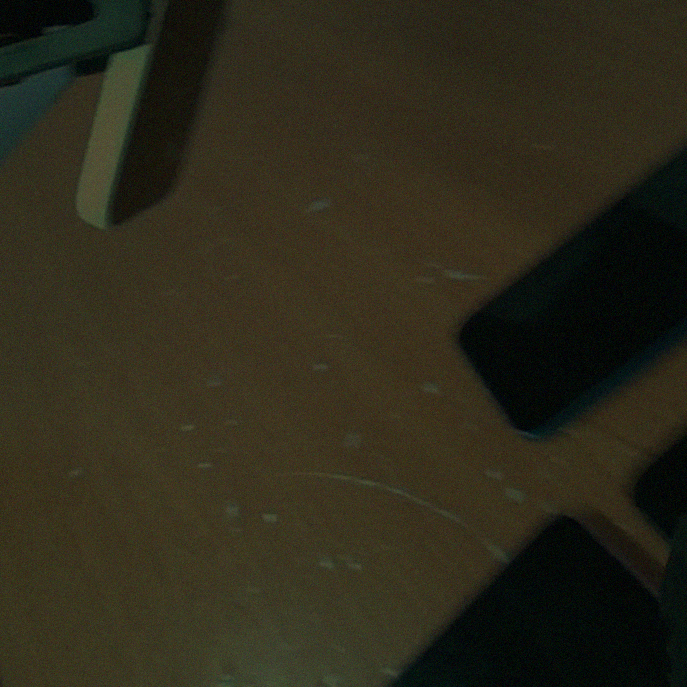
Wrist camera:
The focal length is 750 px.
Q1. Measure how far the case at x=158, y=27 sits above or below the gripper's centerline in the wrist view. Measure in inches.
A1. 1.2 up

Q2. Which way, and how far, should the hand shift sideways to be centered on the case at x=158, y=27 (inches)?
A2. 1.9 to the left

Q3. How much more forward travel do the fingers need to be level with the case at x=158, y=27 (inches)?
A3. 6.9

